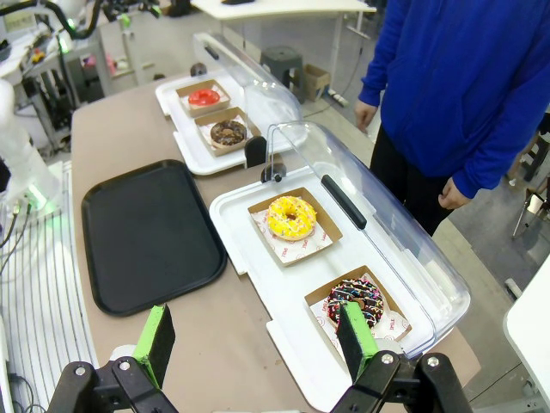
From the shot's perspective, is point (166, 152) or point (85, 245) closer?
point (85, 245)

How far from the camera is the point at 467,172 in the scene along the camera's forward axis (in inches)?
23.89

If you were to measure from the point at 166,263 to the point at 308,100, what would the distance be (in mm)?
2083

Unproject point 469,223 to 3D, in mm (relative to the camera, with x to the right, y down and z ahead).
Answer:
(1138, 62, 1581)

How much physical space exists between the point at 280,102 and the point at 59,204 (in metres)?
0.687

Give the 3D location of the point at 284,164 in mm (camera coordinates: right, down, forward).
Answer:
(21, -109, 700)

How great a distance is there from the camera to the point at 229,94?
86.0 cm

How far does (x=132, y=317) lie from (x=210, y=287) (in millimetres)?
151

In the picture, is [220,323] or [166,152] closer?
[220,323]

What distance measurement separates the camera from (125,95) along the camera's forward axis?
3.023 feet

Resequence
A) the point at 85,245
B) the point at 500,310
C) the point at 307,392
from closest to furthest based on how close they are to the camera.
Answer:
the point at 307,392, the point at 85,245, the point at 500,310

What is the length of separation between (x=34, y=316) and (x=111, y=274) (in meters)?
0.298

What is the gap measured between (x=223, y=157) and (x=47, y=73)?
6.218 ft

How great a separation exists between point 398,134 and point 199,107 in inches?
21.64

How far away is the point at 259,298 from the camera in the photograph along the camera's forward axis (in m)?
0.519

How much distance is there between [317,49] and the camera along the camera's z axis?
9.044ft

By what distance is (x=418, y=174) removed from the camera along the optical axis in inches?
31.50

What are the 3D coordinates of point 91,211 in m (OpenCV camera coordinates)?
(-0.416, -0.003, 0.620)

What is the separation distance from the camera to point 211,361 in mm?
447

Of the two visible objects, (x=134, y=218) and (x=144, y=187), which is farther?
(x=144, y=187)

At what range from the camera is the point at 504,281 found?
1.340 metres

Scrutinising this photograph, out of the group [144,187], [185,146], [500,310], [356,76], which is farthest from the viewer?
[356,76]

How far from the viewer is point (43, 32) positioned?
1347 millimetres
